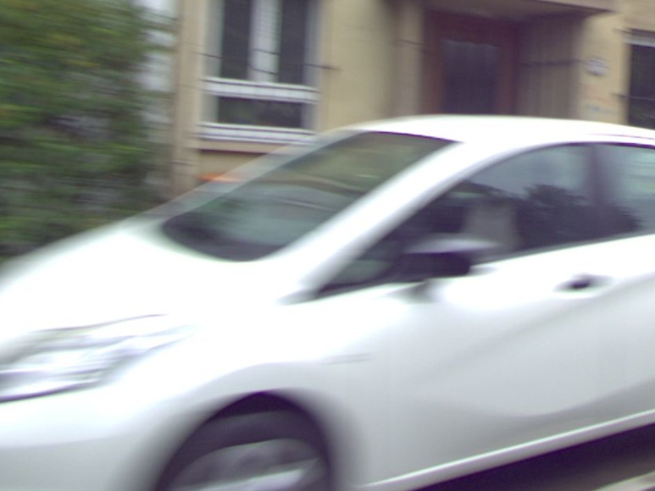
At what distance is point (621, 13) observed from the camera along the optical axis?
26.5 ft

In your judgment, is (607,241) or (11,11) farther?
(11,11)

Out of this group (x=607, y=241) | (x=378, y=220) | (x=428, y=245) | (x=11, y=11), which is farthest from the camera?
(x=11, y=11)

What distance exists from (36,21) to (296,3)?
2.66m

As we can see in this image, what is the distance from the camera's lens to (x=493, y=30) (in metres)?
8.24

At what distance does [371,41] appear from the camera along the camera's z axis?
7652mm

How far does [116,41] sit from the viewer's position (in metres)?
5.56

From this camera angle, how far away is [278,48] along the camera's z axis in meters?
7.68

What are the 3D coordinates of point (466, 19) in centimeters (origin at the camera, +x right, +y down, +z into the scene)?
(136, -216, 815)

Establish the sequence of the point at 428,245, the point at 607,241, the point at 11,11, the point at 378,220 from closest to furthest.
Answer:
1. the point at 378,220
2. the point at 607,241
3. the point at 428,245
4. the point at 11,11

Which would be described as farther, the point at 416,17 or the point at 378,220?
the point at 416,17

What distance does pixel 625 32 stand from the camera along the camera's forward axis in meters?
8.12

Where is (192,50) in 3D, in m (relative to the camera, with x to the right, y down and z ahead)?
(-1.09, -1.56, 7.23)

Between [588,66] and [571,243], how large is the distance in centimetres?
345

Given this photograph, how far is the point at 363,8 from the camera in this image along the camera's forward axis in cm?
759

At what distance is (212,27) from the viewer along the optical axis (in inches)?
292

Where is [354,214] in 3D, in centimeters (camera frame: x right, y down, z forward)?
(10, -11, 305)

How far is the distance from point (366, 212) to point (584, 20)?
5570 millimetres

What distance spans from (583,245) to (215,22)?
411 centimetres

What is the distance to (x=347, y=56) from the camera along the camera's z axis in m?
7.60

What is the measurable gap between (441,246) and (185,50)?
371 centimetres

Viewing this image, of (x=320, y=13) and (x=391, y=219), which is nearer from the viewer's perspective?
(x=391, y=219)

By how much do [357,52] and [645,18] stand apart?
10.1ft
